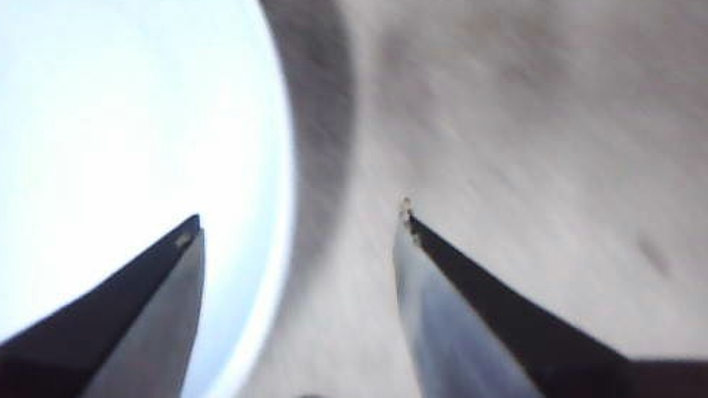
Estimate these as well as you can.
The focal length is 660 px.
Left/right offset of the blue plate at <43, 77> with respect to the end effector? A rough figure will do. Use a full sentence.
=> The side offset from the fingertips to the blue plate at <43, 77> works out to 3 inches left.
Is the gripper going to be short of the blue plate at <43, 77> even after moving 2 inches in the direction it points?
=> yes
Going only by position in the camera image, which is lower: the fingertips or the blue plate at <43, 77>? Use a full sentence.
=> In the camera image, the fingertips appear lower than the blue plate at <43, 77>.
